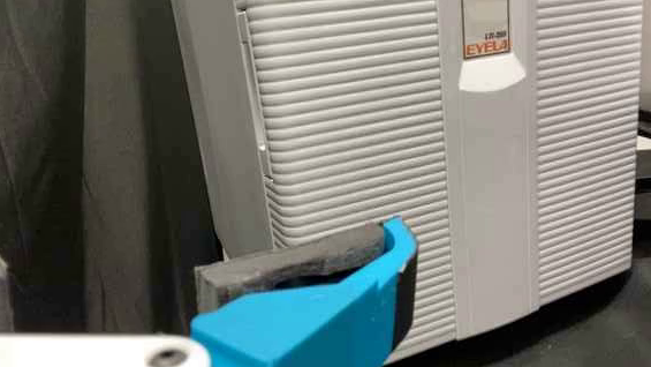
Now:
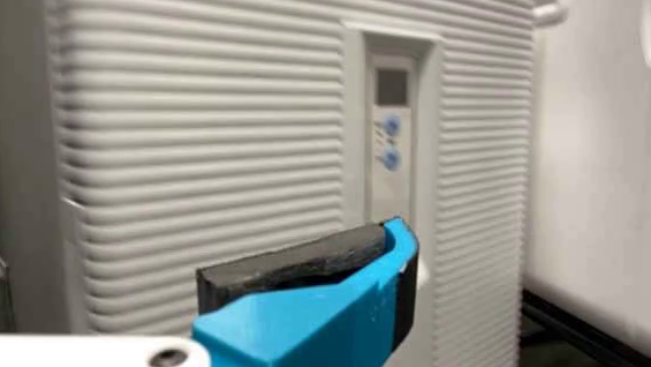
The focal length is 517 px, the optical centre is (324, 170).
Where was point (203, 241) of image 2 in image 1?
[327, 35]
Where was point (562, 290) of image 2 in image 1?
out of view
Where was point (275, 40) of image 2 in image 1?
out of view
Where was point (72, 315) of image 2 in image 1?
[249, 93]
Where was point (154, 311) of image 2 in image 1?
[299, 83]
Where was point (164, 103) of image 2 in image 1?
out of view
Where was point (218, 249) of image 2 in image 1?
[339, 42]
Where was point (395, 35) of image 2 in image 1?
out of view
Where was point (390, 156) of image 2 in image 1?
out of view
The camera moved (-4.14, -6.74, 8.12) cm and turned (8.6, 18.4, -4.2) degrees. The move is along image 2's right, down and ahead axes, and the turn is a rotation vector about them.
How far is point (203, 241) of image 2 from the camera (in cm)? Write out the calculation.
Same point in image 1: (327, 35)
Lens distortion: small
Corrected for the turn = (327, 35) rotated by (-8.6, -18.4, 4.2) degrees = (165, 106)
Shift in y = 106 - 241 = -135 px
Pixels from centre = 106 - 170 = -64 px
Depth = (focal length * move down - pixels from centre * move ahead) / shift = (517 * (-6.74) - (-64) * 8.12) / (-135) = (-3484.58 - (-519.68)) / (-135) = -2964.9 / (-135) = 22.0 cm
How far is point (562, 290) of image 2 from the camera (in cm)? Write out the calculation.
Same point in image 1: out of view, so can't triangulate
Depth by eye ≈ 40.9 cm
